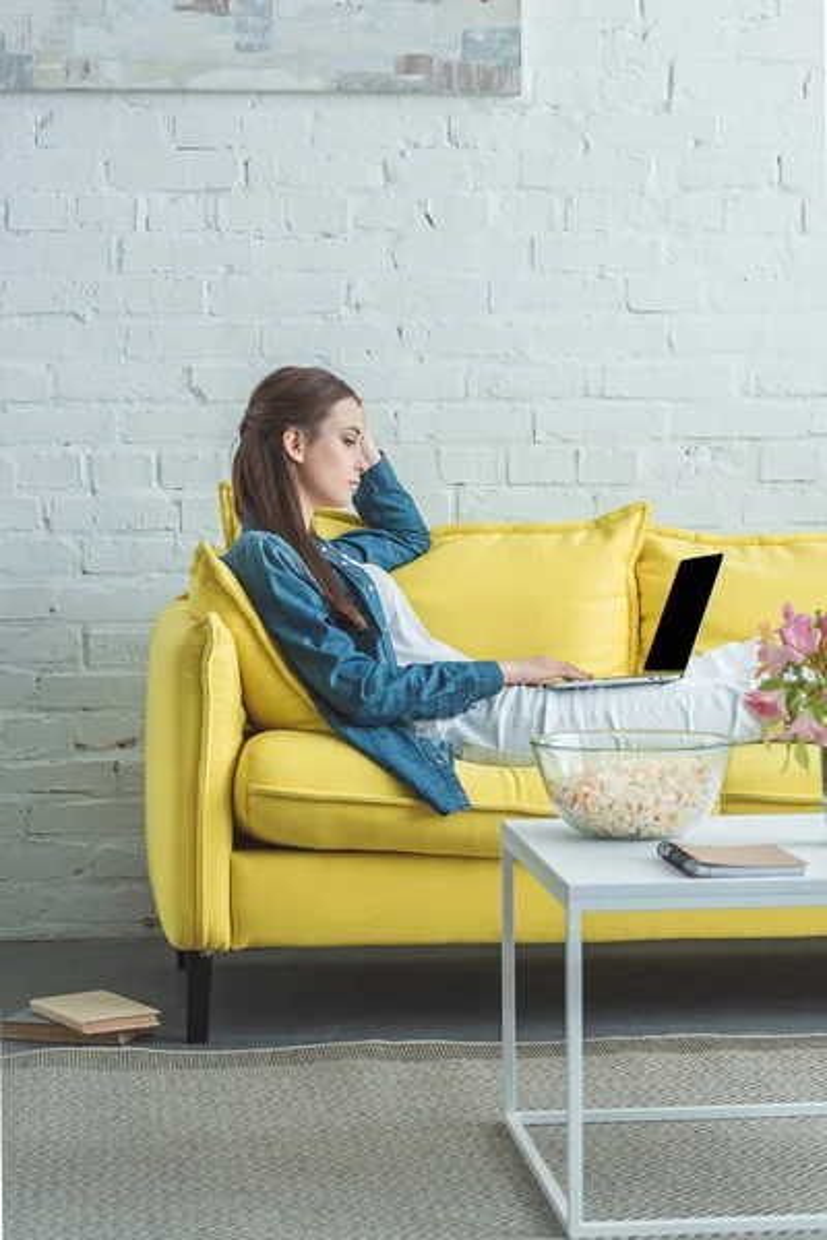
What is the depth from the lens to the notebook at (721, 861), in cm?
309.0
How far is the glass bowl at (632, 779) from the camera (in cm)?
329.3
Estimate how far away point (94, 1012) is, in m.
3.930
